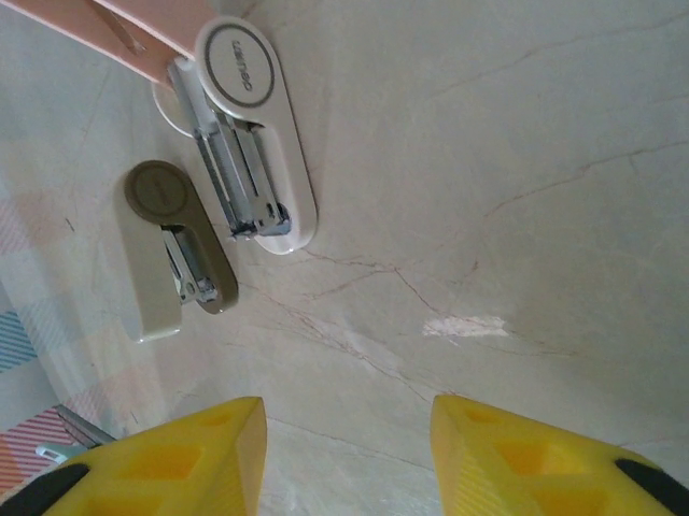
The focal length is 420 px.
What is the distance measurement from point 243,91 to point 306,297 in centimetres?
7.0

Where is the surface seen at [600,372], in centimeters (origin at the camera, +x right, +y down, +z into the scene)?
(5.6, 2.4, 9.0)

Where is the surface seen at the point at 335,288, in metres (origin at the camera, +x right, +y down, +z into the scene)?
(-0.001, 0.009, 0.137)

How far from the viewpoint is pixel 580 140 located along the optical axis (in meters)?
0.077

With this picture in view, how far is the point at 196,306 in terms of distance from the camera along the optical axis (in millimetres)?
208

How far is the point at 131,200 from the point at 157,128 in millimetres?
39

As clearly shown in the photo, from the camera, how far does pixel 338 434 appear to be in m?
0.165

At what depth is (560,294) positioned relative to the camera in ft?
0.294

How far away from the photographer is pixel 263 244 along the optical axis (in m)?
0.140

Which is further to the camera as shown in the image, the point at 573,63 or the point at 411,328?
the point at 411,328

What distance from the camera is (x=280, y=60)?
0.388ft

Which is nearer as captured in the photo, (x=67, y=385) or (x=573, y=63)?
(x=573, y=63)

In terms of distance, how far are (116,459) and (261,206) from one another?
74mm

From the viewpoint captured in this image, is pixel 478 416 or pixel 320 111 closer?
pixel 478 416

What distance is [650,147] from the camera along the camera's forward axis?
0.071 metres

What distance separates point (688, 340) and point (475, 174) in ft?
0.166

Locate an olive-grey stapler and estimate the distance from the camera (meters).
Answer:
[173,253], 0.166 meters

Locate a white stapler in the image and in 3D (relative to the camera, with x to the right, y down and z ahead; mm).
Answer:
[250,141], at (-25, -33, 116)

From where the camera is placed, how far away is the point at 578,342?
91 mm
